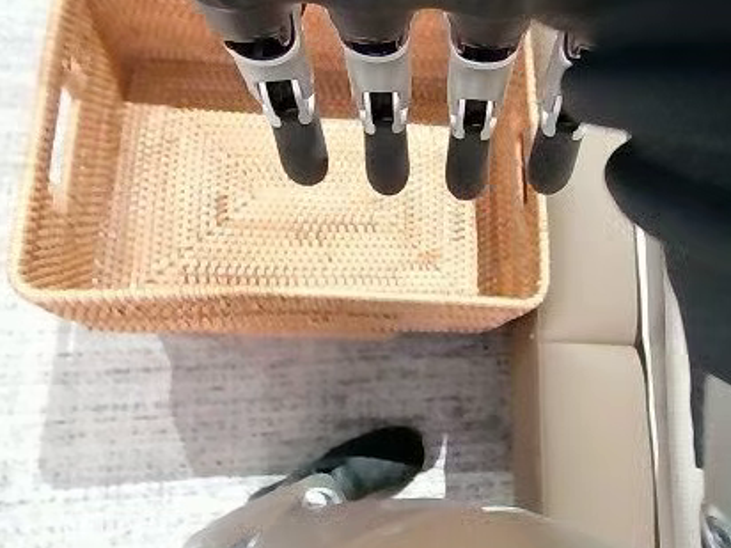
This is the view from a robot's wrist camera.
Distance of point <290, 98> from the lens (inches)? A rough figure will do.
6 in
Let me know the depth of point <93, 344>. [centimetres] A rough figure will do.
61 cm
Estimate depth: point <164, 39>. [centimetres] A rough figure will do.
53 cm
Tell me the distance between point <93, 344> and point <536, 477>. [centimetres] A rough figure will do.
47 cm
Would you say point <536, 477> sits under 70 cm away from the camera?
yes
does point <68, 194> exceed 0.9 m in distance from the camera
no
